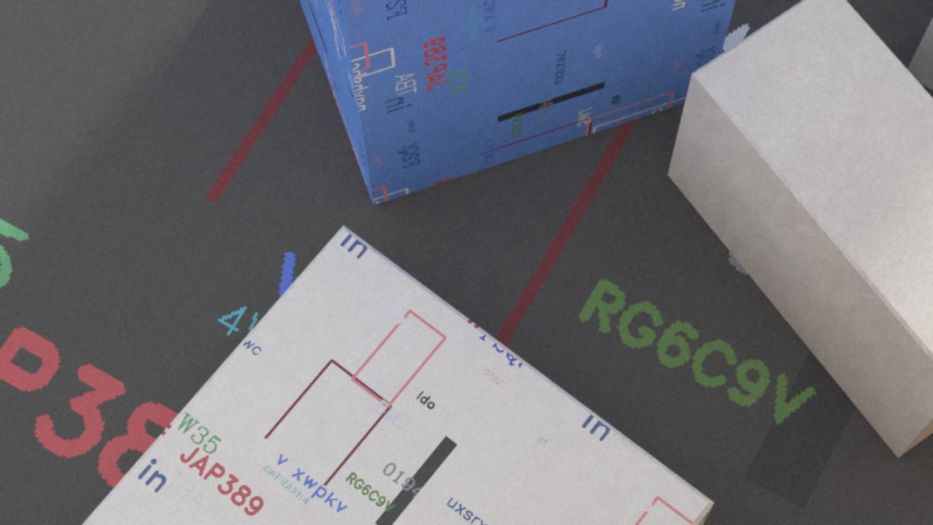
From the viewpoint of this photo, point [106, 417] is 34.6 cm away.
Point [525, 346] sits 35.1 cm from the camera.
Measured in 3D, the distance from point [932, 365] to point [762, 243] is 4.8 cm.
